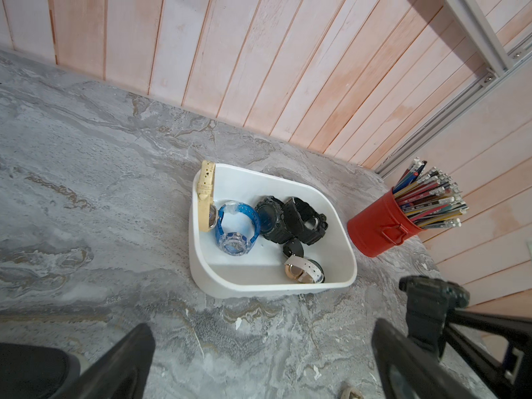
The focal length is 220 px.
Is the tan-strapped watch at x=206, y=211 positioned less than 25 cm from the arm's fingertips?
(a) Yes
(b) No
a
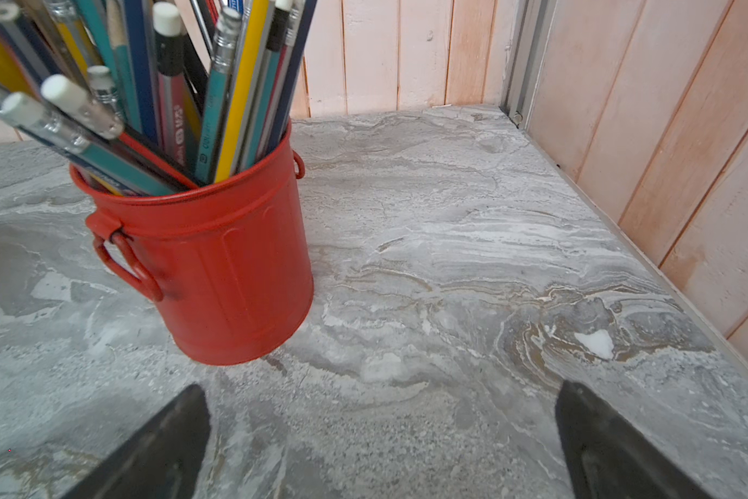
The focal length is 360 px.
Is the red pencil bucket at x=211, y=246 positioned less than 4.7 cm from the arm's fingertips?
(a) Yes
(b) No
b
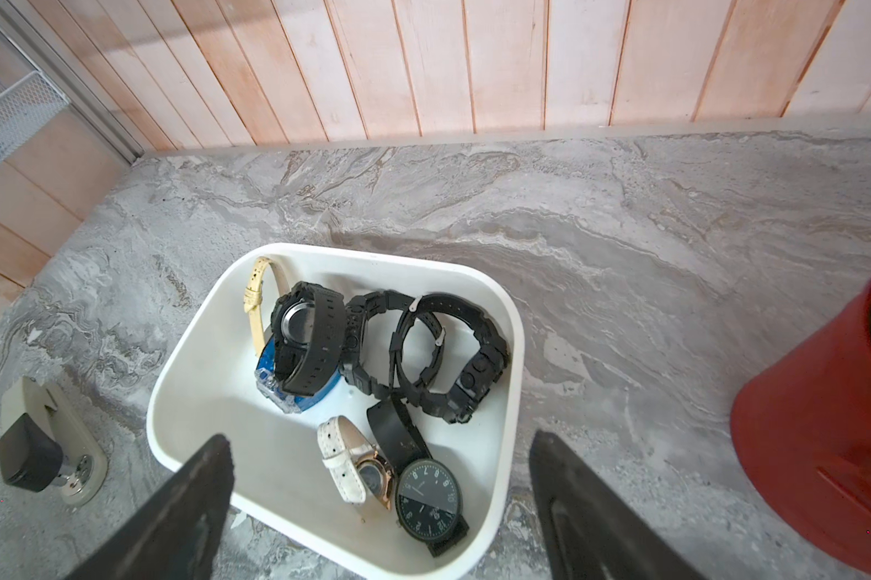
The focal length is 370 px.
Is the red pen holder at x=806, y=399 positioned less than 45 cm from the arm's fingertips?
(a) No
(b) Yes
b
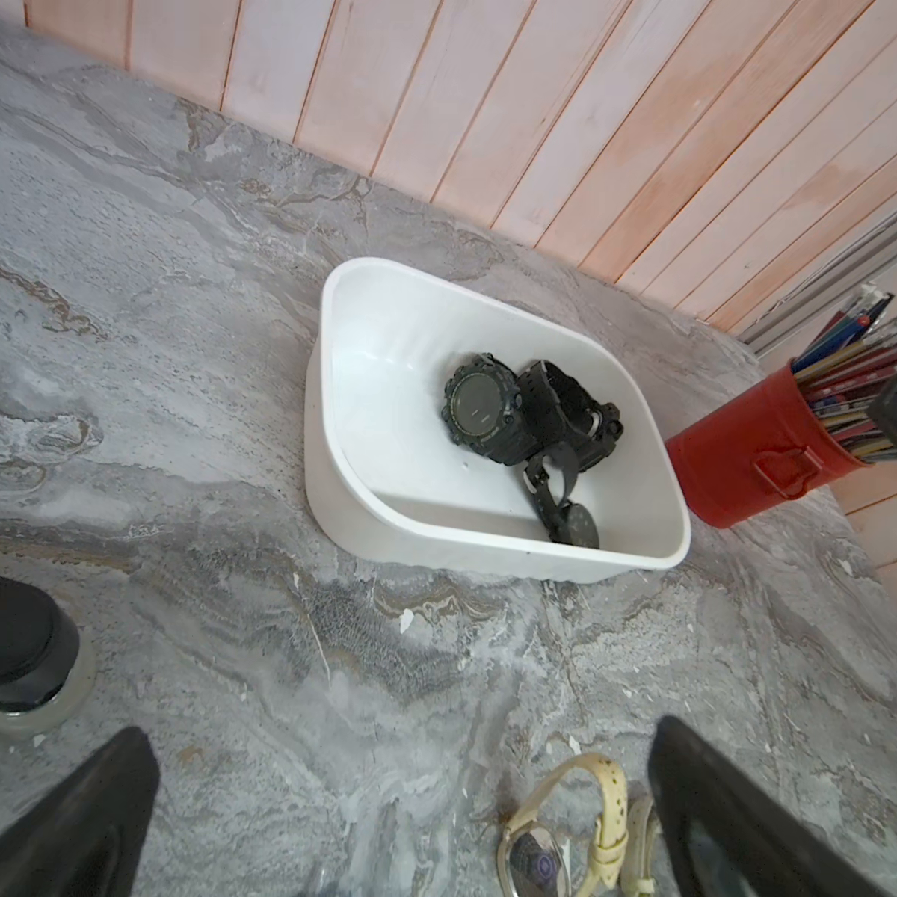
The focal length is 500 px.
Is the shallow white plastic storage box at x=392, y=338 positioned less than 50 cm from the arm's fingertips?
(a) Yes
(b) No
a
